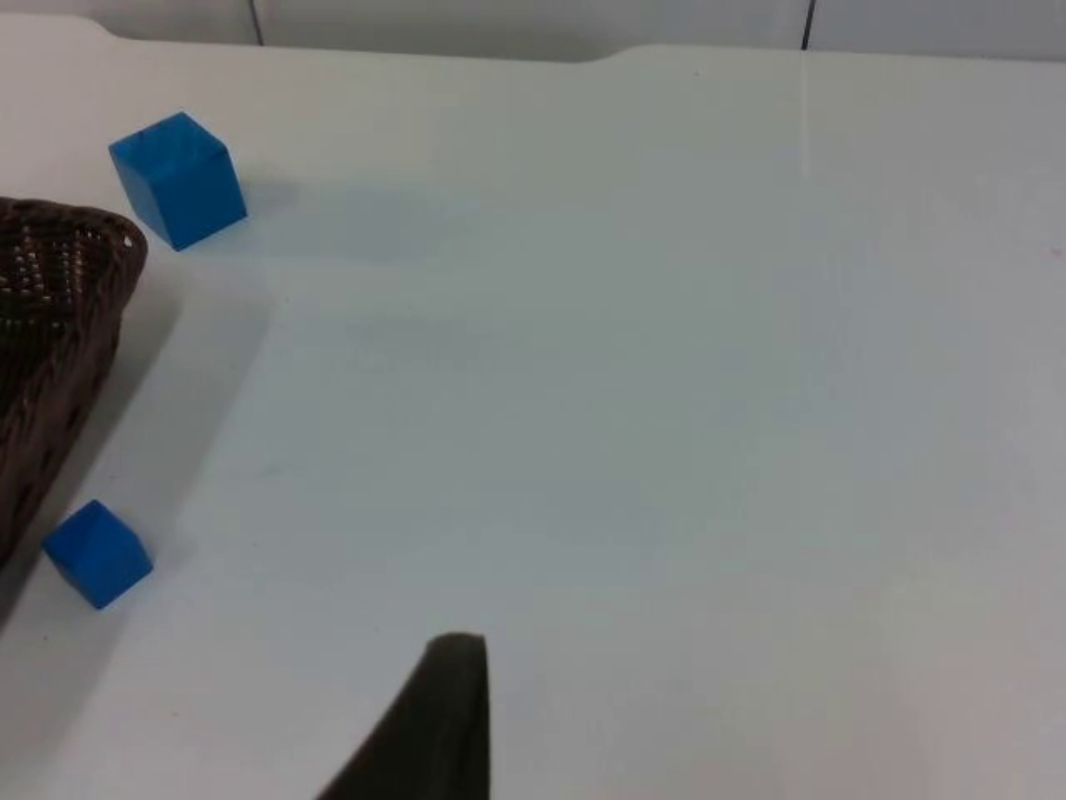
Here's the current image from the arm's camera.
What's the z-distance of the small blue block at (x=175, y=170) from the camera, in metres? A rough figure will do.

0.57 metres.

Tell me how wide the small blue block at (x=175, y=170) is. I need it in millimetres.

64 millimetres.

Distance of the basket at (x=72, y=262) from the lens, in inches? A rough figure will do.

20 inches.

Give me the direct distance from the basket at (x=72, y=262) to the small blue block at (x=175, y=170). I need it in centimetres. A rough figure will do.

8 centimetres.

